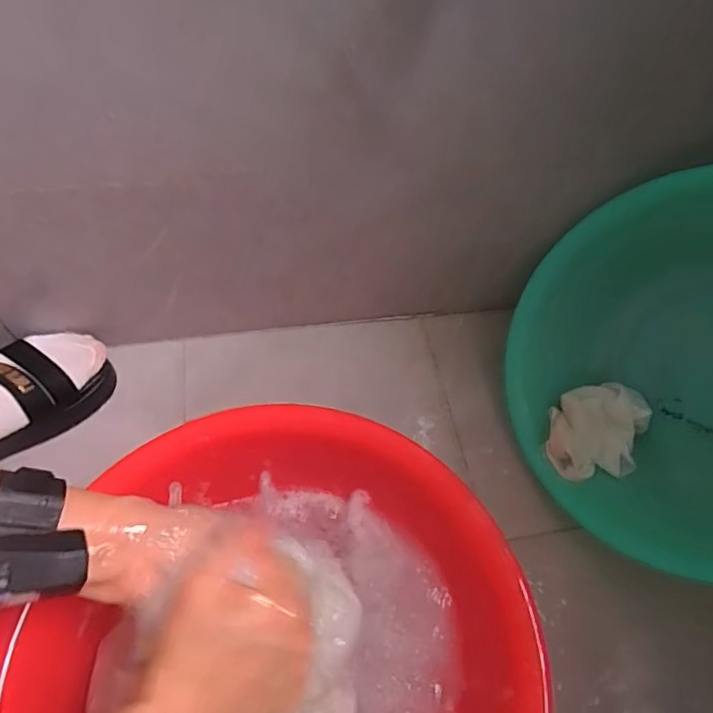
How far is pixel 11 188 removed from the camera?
415 millimetres

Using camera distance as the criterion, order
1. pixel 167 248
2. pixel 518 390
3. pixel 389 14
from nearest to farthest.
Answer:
pixel 389 14
pixel 167 248
pixel 518 390

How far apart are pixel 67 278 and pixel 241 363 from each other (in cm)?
21.1

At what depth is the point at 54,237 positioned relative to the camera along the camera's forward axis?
1.515 feet

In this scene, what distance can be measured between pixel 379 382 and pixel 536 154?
0.30 m

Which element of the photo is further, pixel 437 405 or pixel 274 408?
pixel 437 405

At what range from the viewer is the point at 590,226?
548 mm

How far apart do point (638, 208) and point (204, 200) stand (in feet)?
1.37

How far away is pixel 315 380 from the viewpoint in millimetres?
634

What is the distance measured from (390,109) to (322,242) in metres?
0.17

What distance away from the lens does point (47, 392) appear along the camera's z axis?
52.1 cm

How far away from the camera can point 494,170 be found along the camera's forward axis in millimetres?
457

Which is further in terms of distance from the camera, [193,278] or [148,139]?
[193,278]

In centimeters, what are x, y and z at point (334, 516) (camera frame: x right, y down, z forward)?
(-2.1, 15.3, 49.8)

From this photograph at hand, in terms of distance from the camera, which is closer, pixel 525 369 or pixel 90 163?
pixel 90 163

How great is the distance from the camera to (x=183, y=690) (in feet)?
0.88

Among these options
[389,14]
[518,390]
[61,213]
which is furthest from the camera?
[518,390]

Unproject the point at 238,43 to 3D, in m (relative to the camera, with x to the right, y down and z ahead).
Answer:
(-0.082, -0.218, 0.362)

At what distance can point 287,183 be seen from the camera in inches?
18.27

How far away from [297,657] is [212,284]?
0.38 metres

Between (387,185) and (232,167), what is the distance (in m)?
0.14

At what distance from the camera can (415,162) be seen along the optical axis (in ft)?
1.45

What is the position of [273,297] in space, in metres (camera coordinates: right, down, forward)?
(-0.095, -0.068, 0.595)
